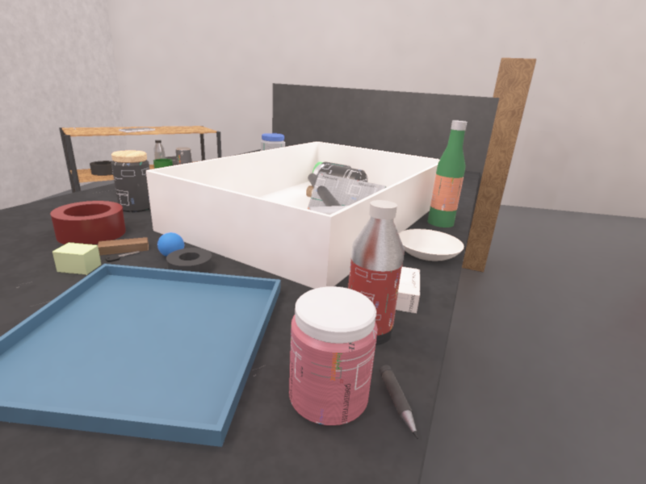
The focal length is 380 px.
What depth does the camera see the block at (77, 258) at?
565 mm
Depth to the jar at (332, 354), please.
309 mm
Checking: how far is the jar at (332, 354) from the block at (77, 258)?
459 mm
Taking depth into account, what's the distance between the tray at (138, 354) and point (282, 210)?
266 mm
